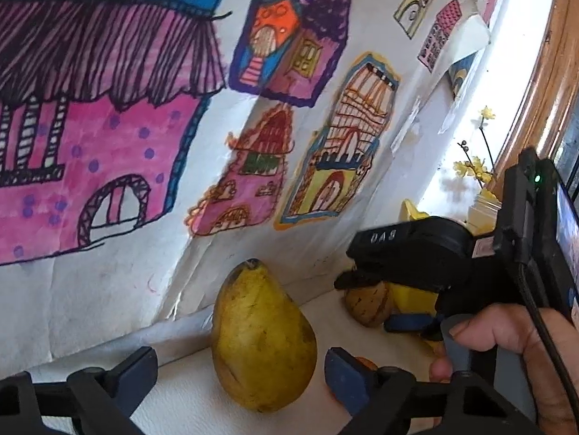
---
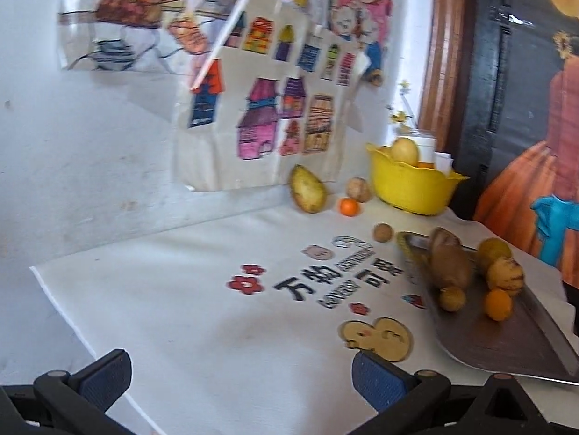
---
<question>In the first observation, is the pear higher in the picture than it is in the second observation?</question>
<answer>no</answer>
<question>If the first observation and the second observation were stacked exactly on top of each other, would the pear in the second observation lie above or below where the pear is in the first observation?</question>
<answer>above</answer>
